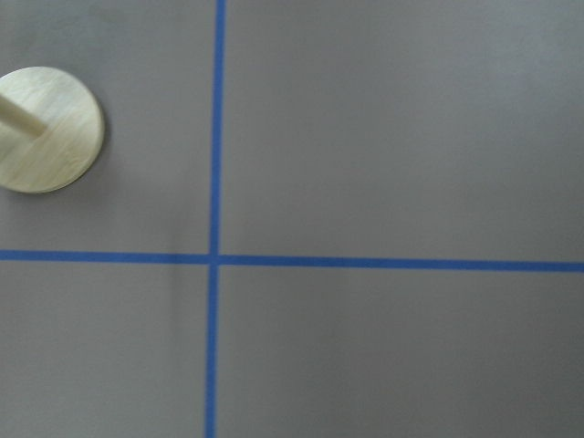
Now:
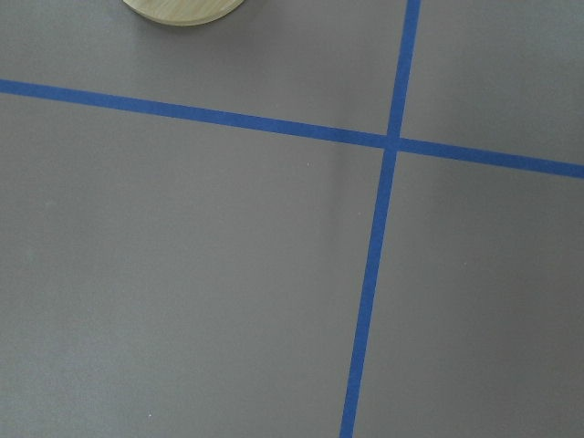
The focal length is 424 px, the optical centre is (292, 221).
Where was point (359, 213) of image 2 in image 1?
[194, 318]
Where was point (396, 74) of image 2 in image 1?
[211, 207]
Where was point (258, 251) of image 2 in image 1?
[117, 359]
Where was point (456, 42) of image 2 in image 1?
[253, 178]
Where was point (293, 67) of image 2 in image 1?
[131, 212]
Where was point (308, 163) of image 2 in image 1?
[150, 283]
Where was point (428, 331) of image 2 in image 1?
[262, 407]
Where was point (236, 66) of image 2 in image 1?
[87, 216]
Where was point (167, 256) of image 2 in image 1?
[43, 374]
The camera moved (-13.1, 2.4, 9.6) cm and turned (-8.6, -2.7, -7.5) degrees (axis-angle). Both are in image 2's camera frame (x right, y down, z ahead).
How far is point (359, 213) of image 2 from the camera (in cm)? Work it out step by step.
Same point in image 1: (194, 318)
Lens distortion: small
Without the rotation = (194, 318) rotated by (8.6, 2.7, 7.5) degrees = (209, 240)
Disparity in x = 209 - 359 = -150 px
Pixels from centre = 209 - 292 = -83 px
Depth = (focal length · move right - pixels from centre · move ahead) / disparity = (424 · (-13.1) - (-83) · 9.6) / (-150) = (-5554.4 - (-796.8)) / (-150) = -4757.6 / (-150) = 31.7 cm
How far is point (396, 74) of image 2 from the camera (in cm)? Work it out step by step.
Same point in image 1: (211, 207)
Lens distortion: small
Without the rotation = (211, 207) rotated by (8.6, 2.7, 7.5) degrees = (237, 134)
Disparity in x = 237 - 396 = -159 px
Pixels from centre = 237 - 292 = -55 px
Depth = (focal length · move right - pixels from centre · move ahead) / disparity = (424 · (-13.1) - (-55) · 9.6) / (-159) = (-5554.4 - (-528)) / (-159) = -5026.4 / (-159) = 31.6 cm
